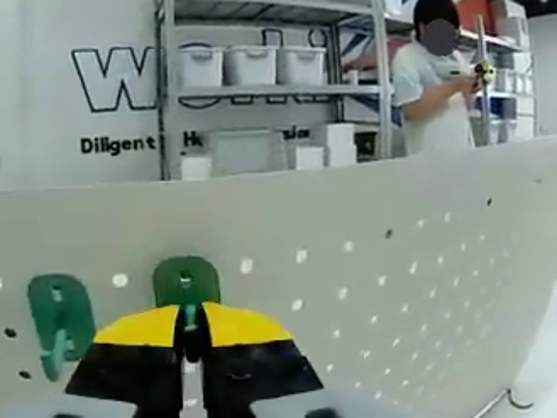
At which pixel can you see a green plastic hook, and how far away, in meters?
(187, 280), 0.128 meters

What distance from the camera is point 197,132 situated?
2487 millimetres

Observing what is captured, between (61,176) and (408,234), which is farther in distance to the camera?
(61,176)

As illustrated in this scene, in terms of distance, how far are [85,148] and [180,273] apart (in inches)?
97.15

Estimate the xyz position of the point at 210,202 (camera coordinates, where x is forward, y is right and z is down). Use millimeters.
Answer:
(135, -26, -2)

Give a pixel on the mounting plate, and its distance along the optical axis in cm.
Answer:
[344,249], 17.0 cm

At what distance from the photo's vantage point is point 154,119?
2348 millimetres

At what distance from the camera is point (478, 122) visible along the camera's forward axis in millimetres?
3076

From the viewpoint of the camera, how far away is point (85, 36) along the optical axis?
6.475ft

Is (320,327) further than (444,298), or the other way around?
(444,298)

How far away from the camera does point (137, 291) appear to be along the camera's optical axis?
0.436 ft

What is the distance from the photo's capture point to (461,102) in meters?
1.447

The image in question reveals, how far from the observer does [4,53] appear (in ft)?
5.155

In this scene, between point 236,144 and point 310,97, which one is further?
point 310,97

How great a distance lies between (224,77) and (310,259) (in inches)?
81.08

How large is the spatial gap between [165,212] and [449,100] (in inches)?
62.95

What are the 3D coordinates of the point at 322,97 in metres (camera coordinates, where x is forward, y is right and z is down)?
(2.842, 0.386, -0.892)

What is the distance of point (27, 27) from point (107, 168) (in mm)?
1190

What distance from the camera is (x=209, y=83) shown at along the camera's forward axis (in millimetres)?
1926
